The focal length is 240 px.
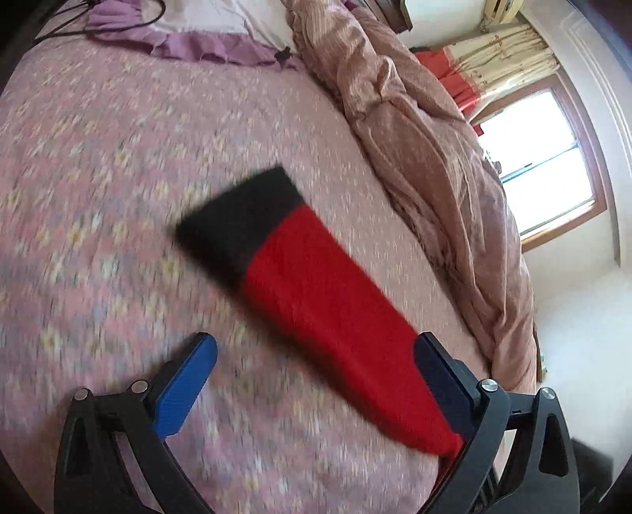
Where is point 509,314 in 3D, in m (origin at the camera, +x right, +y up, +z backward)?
(0.404, -0.103, -0.381)

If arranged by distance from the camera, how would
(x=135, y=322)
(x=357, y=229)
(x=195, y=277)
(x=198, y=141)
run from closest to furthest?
(x=135, y=322) < (x=195, y=277) < (x=198, y=141) < (x=357, y=229)

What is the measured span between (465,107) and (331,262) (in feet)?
7.700

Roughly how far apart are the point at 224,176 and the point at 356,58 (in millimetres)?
382

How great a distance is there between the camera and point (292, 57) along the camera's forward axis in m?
0.294

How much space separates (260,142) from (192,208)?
8.6 cm

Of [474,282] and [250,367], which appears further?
[474,282]

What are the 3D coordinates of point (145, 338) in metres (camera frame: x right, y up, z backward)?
(-0.057, -0.025, -0.064)

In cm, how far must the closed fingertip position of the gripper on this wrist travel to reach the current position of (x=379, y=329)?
5.0

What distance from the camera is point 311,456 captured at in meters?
0.088

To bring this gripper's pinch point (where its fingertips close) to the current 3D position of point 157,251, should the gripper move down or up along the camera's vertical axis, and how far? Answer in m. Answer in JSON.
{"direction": "up", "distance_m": 0.040}

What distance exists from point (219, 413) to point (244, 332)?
36 mm

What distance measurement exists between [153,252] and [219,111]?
118 mm

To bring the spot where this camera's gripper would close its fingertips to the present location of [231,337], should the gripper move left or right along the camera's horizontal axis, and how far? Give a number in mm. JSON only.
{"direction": "left", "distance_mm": 34}

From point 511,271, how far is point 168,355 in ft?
1.748

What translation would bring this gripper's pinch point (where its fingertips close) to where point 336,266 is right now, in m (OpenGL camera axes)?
(0.013, 0.034, -0.016)

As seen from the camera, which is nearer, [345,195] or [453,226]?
[345,195]

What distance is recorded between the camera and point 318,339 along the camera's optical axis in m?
0.111

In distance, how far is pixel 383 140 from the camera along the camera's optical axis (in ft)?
1.050

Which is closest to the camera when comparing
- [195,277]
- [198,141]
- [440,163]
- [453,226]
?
[195,277]

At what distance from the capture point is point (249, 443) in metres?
0.074

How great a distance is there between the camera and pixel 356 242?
20.2 cm

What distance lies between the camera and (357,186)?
0.818 feet

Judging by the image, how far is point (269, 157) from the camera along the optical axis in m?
0.158

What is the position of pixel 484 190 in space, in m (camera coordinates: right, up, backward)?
(0.301, 0.133, -0.342)

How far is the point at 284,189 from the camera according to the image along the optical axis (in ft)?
0.451

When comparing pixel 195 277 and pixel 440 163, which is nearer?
pixel 195 277
